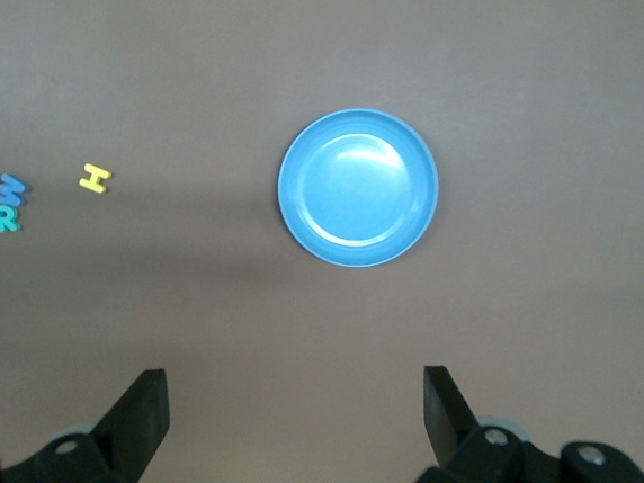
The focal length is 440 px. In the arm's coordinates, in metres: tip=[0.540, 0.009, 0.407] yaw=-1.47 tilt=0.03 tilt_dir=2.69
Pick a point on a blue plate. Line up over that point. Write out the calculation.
Blue plate: at (358, 188)
Spot straight below the gripper: (318, 217)
Error right in the image ≈ 0.052 m
Error up in the image ≈ 0.037 m
Image right, in the arm's axes = (cos(yaw), sin(yaw)) = (cos(-1.47), sin(-1.47)) = (0.101, -0.995)
Image up, in the arm's axes = (-sin(yaw), cos(yaw)) = (0.995, 0.101)
Move = error right × image right + error up × image up = 0.052 × (0.101, -0.995) + 0.037 × (0.995, 0.101) = (0.042, -0.048) m
Target = tip + move = (0.540, 0.009) + (0.042, -0.048) = (0.582, -0.039) m
Distance to move = √(0.042² + (-0.048)²) = 0.064 m
Lined up to begin with (within 0.02 m)? 0.064 ≥ 0.02, so no
